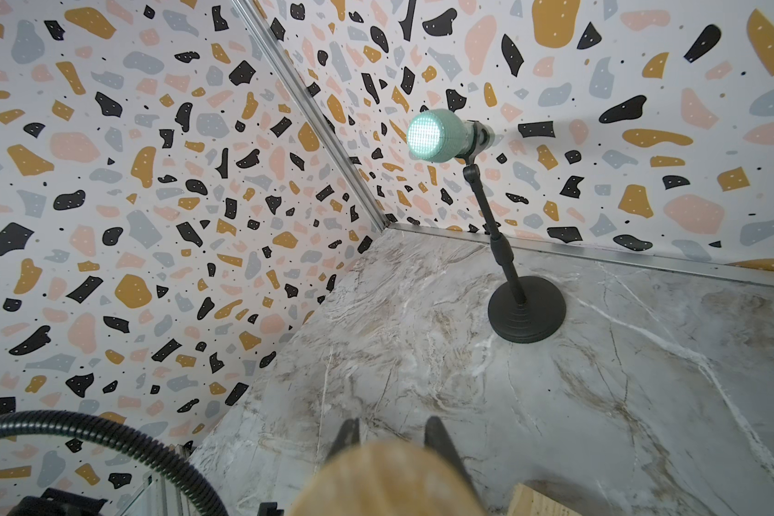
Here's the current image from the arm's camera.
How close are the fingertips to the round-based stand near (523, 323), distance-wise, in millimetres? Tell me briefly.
approx 422 millimeters
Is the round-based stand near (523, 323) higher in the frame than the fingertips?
Yes.
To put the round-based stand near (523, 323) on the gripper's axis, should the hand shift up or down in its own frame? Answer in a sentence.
You'd move down.
